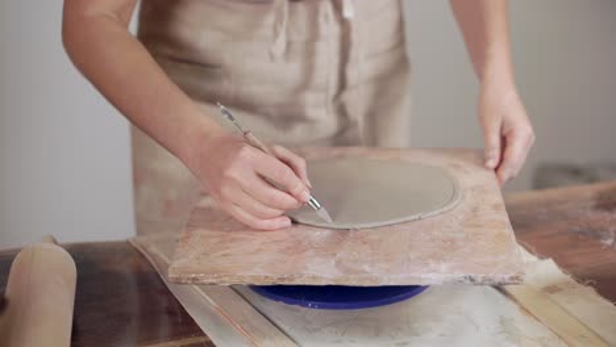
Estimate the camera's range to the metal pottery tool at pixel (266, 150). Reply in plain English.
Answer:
The camera is separated from the metal pottery tool at pixel (266, 150) by 119.1 cm.
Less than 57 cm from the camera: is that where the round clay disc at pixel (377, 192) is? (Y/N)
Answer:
N
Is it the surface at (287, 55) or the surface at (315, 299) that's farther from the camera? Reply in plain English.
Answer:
In this photo, of the surface at (287, 55) and the surface at (315, 299), the more distant one is the surface at (287, 55).
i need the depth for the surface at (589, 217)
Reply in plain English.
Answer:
In camera coordinates, the surface at (589, 217) has a depth of 140.8 cm.
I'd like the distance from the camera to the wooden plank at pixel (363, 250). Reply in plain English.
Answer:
The estimated depth of the wooden plank at pixel (363, 250) from the camera is 111.7 cm.
